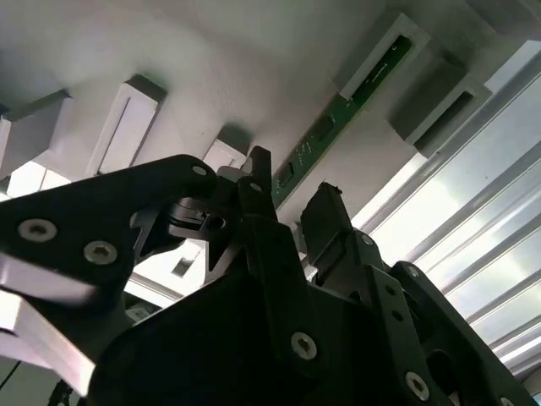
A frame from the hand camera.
Is the spot at pixel <485, 278> in front of the spot at pixel <215, 376>, as seen from the camera? Answer in JSON. Answer: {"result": false}
What's the distance to the spot at pixel <16, 331> from the camera position (m)? Answer in JSON. Answer: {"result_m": 0.066}
Looking at this photo, what's the depth of the spot at pixel <292, 265> (m)? Answer in JSON. Answer: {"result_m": 0.086}
How much more depth does the spot at pixel <445, 301> have than the spot at pixel <110, 249> (m)? Answer in JSON. Answer: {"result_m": 0.040}
Quick check: how far is the spot at pixel <445, 301> from the spot at pixel <262, 288> (m)? Answer in JSON. Answer: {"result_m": 0.071}
Estimate how far from the lens the spot at pixel <262, 288> is. I need it in m. Answer in JSON. Answer: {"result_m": 0.075}
Using depth, how far is the spot at pixel <292, 265> from the spot at pixel <110, 249> (m)? Answer in JSON. Answer: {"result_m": 0.043}
